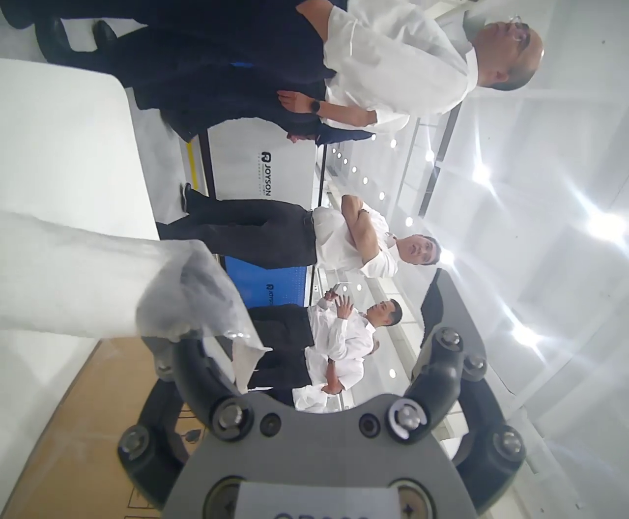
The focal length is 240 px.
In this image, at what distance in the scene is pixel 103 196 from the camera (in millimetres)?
277

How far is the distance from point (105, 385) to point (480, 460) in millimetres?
331

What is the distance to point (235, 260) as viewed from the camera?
8.531 feet

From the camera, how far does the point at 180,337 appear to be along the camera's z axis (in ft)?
0.244

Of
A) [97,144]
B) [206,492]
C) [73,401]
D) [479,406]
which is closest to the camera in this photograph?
[206,492]

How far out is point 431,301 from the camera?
0.108 metres

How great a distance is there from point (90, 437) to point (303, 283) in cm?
268.2

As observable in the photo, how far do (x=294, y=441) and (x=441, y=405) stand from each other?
4.0 cm

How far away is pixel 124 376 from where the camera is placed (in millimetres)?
243

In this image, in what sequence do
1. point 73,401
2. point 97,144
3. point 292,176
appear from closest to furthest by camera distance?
point 73,401
point 97,144
point 292,176

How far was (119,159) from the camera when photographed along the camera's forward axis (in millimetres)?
300

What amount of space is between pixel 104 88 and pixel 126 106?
0.042 metres

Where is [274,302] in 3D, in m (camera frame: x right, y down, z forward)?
(-0.545, 0.522, 2.929)

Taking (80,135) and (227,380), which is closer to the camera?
(227,380)

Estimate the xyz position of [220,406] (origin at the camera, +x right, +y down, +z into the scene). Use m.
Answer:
(-0.025, 0.037, 0.058)

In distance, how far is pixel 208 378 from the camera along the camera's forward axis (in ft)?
0.221

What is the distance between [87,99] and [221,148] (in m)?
2.017

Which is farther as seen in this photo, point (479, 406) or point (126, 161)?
point (126, 161)

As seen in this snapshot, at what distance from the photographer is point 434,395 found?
0.063 meters

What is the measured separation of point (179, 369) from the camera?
6.8 cm

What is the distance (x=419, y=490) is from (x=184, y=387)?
0.064 metres

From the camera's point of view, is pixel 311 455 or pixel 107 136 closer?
pixel 311 455

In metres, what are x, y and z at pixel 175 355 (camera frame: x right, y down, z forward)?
(-0.045, 0.030, 0.071)
